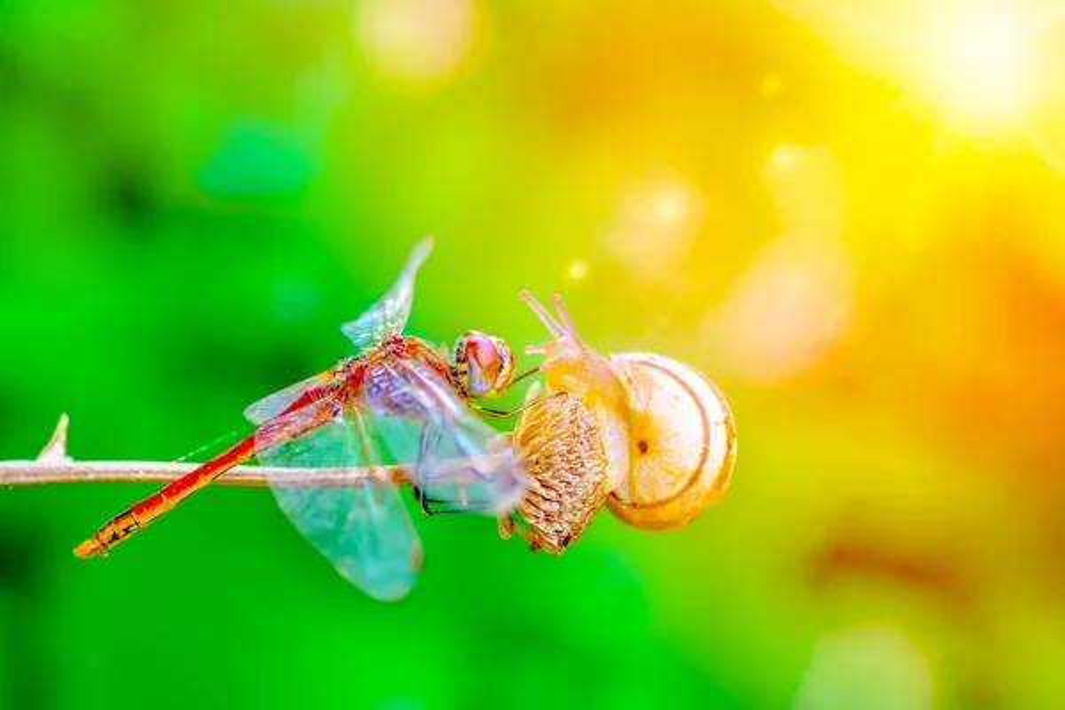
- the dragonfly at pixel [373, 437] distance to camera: 11.6 cm
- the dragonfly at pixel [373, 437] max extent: 3.9 cm
